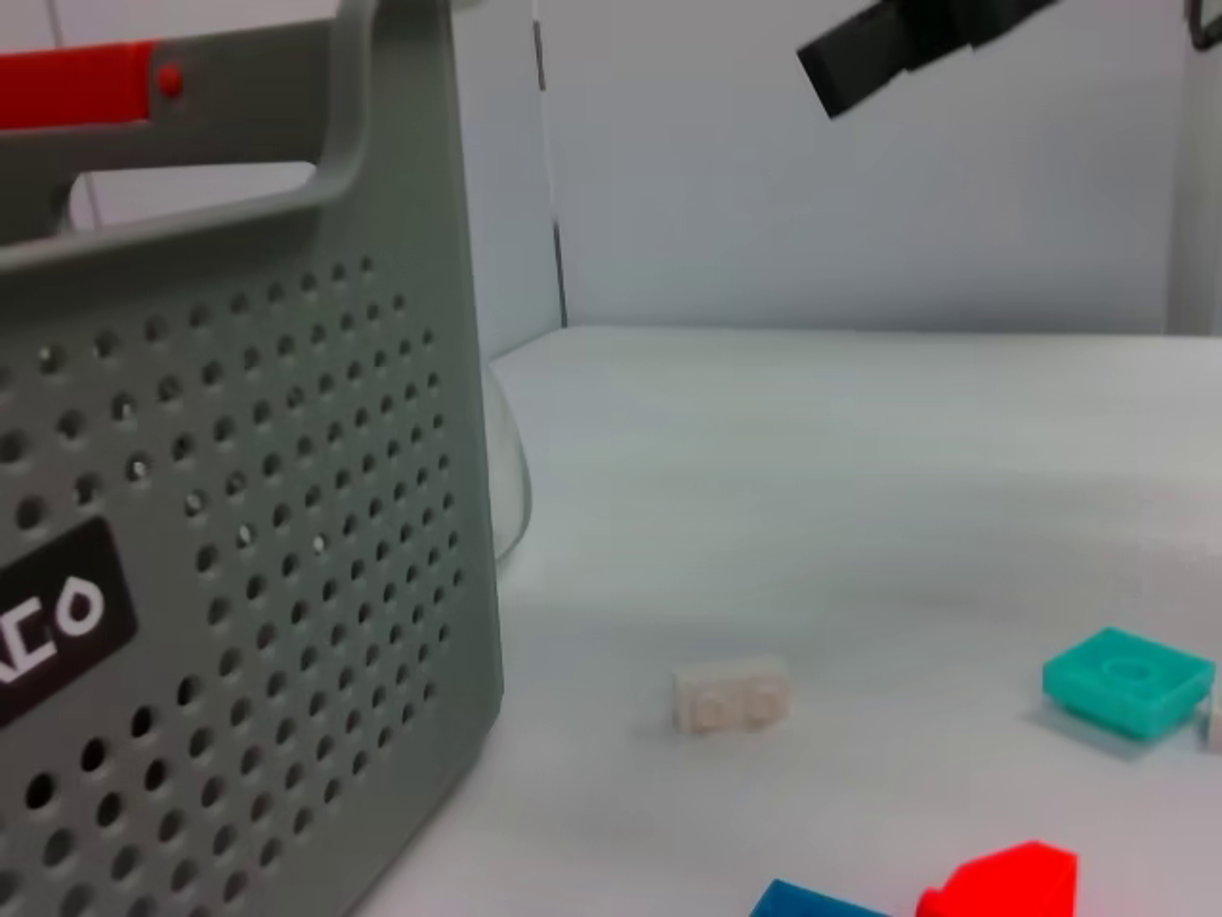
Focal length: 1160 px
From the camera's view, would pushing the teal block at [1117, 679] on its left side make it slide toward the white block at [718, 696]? no
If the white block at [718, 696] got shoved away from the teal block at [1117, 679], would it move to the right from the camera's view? no
